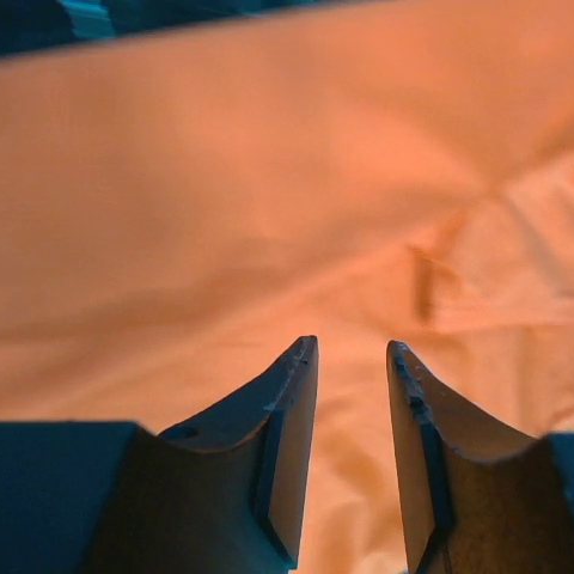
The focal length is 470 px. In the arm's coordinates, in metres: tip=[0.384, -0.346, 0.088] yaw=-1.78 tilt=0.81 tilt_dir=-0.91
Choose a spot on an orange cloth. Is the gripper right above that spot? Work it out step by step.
Orange cloth: pixel (365, 173)
Going straight down, the gripper lands at: (261, 295)
Error right in the picture: about 0.052 m
Error up in the picture: about 0.053 m
Picture right, in the arm's axes = (cos(yaw), sin(yaw)) = (cos(-1.78), sin(-1.78)) = (-0.208, -0.978)
Picture up, in the arm's axes = (-sin(yaw), cos(yaw)) = (0.978, -0.208)
Move = error right * picture right + error up * picture up = 0.052 * (-0.208, -0.978) + 0.053 * (0.978, -0.208) = (0.041, -0.062) m
Target = tip + move = (0.384, -0.346) + (0.041, -0.062) = (0.425, -0.408) m
Distance to move = sqrt(0.041^2 + (-0.062)^2) = 0.074 m
Lined up (within 0.02 m)? 0.074 >= 0.02, so no
